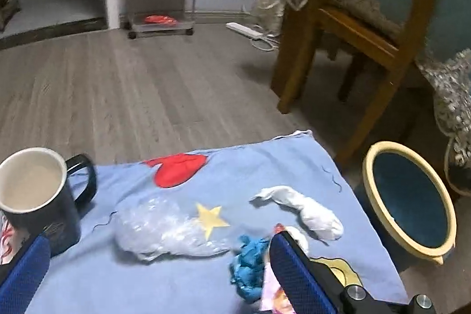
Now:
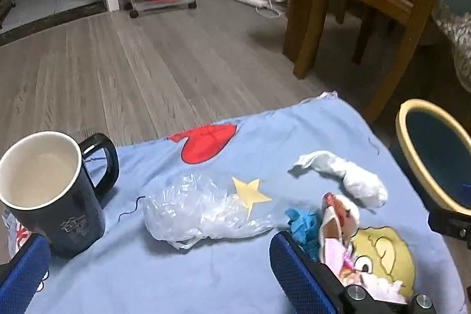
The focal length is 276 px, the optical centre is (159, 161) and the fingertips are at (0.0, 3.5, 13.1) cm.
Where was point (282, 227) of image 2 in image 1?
[236, 250]
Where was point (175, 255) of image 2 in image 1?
[139, 265]
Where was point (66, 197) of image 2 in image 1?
[51, 205]
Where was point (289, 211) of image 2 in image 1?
[243, 236]
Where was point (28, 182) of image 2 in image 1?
[19, 188]
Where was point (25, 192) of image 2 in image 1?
[16, 196]
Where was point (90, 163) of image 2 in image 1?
[74, 178]
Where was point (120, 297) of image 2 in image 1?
[88, 297]
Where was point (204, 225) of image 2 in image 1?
[165, 242]
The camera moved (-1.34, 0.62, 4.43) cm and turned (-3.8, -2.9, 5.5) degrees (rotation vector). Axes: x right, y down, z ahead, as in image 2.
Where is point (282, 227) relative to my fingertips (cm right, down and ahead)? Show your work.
In image 1: (236, 250)
Lens distortion: too large to triangulate
Depth ≈ 27.6 cm
Right of the camera ≈ 13.4 cm
Down from the camera ≈ 7.2 cm
Offset = (right, down, depth) − fingertips = (13.4, 7.2, 27.6) − (0.0, 3.5, 13.1) = (13.4, 3.7, 14.5) cm
Would closing now pinch that exact spot? no
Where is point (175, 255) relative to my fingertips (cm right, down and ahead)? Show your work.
In image 1: (139, 265)
Lens distortion: too large to triangulate
Depth ≈ 27.0 cm
Right of the camera ≈ 1.6 cm
Down from the camera ≈ 9.6 cm
Offset = (right, down, depth) − fingertips = (1.6, 9.6, 27.0) − (0.0, 3.5, 13.1) = (1.6, 6.1, 13.9) cm
Would closing now pinch that exact spot? no
